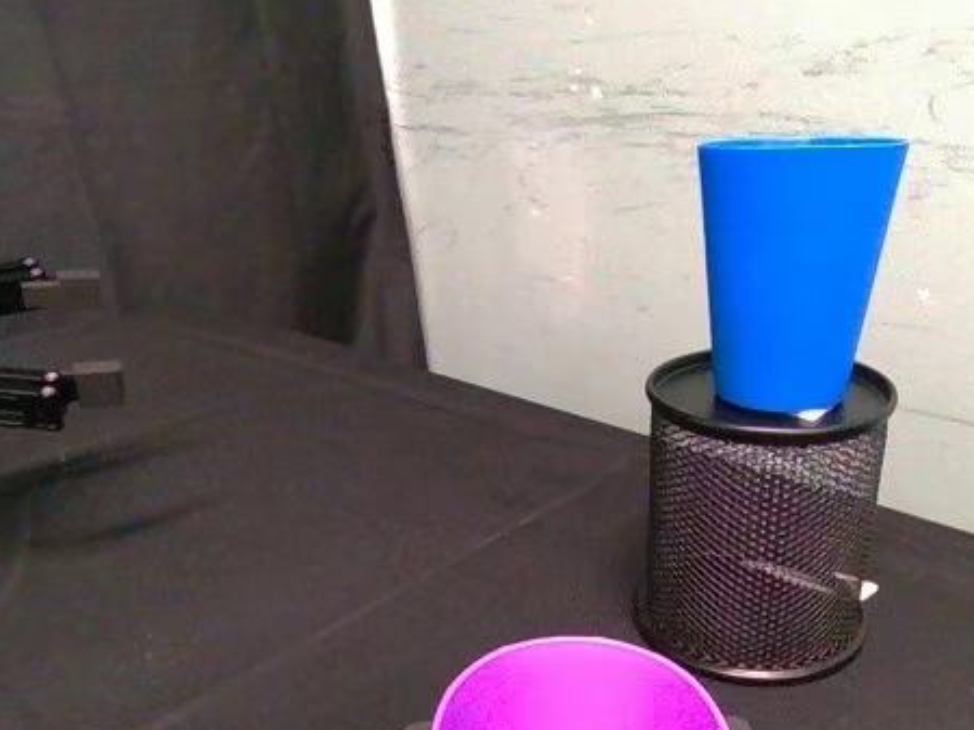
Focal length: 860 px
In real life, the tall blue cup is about 8 centimetres long.
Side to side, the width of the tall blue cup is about 5 centimetres.
